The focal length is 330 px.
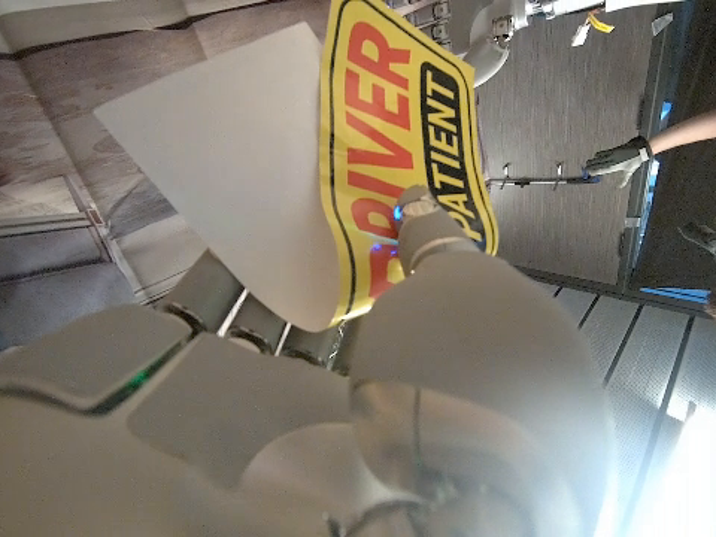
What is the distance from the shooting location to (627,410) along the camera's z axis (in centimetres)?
139.1

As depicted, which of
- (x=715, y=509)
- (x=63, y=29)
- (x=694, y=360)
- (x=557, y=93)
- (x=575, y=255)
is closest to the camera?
(x=63, y=29)

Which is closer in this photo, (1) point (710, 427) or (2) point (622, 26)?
(1) point (710, 427)

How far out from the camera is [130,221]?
0.507 m

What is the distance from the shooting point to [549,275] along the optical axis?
211.7 centimetres

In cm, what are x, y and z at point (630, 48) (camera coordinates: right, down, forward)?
(122.1, -91.2, 156.0)

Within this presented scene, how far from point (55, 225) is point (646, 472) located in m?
1.800

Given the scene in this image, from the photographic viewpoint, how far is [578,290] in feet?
6.449

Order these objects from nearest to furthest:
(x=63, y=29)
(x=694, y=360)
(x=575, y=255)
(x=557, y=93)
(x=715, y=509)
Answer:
(x=63, y=29) → (x=715, y=509) → (x=694, y=360) → (x=557, y=93) → (x=575, y=255)

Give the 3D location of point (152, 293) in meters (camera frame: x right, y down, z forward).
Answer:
(-0.340, 0.038, 0.534)

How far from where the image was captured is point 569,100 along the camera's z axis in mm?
1742

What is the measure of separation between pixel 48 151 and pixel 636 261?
2.419 metres

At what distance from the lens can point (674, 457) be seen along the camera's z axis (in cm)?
123.4

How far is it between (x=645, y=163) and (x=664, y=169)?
12.5 cm

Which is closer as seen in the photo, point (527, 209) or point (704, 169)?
point (704, 169)

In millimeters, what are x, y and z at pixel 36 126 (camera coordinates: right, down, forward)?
(-436, -178, 435)

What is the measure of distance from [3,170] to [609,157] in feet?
6.894

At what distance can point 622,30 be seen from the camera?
154.7 cm

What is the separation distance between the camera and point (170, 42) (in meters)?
0.507

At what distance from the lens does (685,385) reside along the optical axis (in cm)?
143.3

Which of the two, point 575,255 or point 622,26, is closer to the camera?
point 622,26

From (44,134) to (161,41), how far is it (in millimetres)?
209

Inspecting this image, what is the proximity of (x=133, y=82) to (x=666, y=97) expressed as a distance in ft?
7.273
